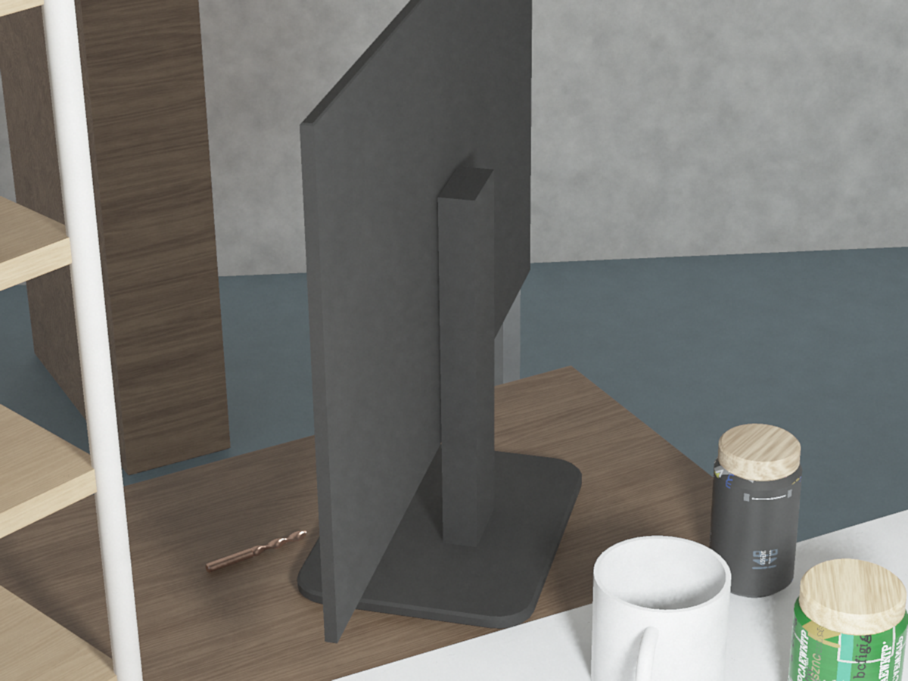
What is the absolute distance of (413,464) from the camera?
133.6 centimetres

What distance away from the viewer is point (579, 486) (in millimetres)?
1516

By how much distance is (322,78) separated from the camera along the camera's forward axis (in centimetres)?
363.7

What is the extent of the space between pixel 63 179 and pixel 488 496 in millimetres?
452

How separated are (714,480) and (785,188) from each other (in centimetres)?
250.9

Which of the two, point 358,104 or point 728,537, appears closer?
point 358,104

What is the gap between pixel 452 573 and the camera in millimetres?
1406

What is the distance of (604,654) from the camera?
1.278 meters

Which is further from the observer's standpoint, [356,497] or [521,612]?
[521,612]

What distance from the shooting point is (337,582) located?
3.885 feet

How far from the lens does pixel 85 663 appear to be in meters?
1.309

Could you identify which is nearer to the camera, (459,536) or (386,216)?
(386,216)

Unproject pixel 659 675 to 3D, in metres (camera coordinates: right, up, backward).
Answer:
(0.129, -0.211, -1.259)

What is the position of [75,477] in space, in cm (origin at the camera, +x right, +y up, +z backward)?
(-23.0, -8.4, -121.7)

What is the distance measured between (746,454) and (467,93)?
311 millimetres

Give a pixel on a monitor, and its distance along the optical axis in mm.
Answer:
[424, 324], 1324 mm

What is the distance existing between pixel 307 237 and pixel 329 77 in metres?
2.599

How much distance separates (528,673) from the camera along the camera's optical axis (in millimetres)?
1319
